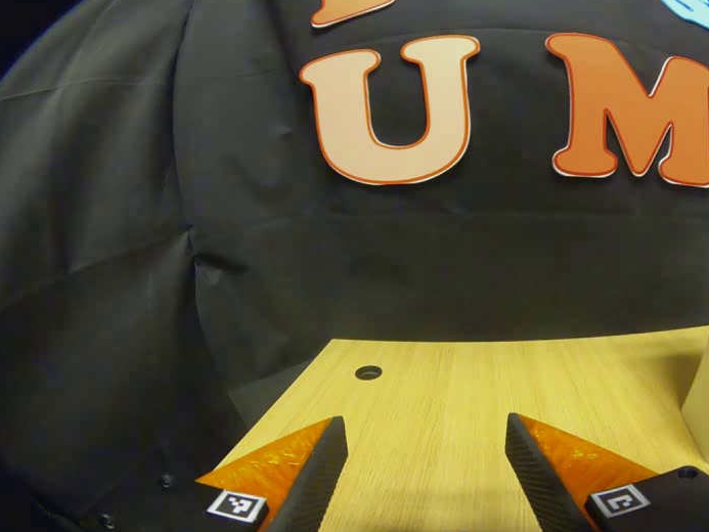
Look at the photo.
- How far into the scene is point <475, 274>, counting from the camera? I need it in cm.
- Approx. 58.0 centimeters.
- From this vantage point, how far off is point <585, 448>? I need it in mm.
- Approx. 82 millimeters.
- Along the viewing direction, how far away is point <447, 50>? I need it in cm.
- Approx. 43.8 centimeters.
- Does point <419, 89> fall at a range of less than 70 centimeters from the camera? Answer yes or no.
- Yes.
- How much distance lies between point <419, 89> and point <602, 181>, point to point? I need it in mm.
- Approx. 371 millimeters.
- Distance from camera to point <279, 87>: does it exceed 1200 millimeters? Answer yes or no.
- No.
